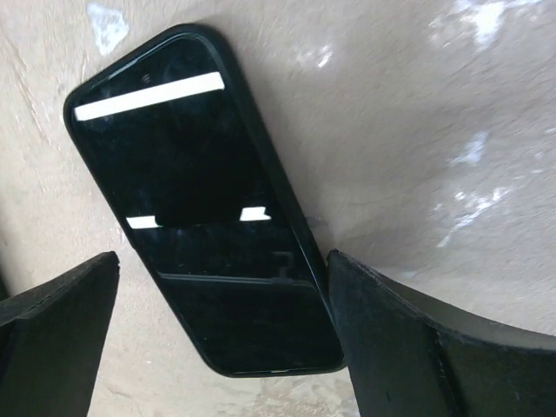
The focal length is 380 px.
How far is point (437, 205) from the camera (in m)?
0.130
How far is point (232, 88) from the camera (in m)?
0.125
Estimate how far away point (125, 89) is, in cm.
13.8
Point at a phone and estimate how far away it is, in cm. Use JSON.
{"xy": [163, 122], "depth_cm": 13.8}
